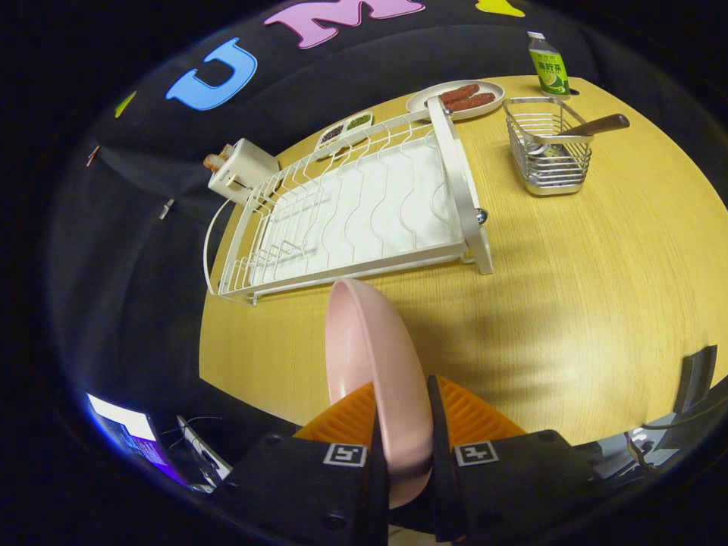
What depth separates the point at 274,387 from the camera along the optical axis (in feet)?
1.089

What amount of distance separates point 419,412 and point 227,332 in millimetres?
515

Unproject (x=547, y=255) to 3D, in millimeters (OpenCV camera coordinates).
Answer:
(171, -21, 189)

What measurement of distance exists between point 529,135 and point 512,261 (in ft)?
0.457

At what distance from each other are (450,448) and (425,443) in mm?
11

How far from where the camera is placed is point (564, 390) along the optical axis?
137mm

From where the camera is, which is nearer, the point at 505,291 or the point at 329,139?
the point at 505,291

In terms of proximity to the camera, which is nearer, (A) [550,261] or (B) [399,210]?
(A) [550,261]

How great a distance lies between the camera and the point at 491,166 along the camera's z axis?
26.4cm

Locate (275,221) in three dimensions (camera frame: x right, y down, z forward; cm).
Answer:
(-17.8, -11.6, 46.2)

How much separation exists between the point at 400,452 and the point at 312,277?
23.4cm

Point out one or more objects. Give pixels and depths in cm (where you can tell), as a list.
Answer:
- wire basket [549,148]
- green bottle [549,67]
- wooden table [602,288]: 14.6 cm
- pink plate [367,356]
- white box [242,171]: 46.6 cm
- white dish rack [352,212]: 34.3 cm

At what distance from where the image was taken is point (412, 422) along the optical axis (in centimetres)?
7.7

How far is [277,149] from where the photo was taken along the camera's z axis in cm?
72.1

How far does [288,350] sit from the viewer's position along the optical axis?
0.336 meters

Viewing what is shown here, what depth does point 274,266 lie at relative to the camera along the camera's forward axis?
1.348 ft

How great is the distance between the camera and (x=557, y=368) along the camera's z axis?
0.149 m

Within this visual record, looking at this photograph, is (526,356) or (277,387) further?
(277,387)
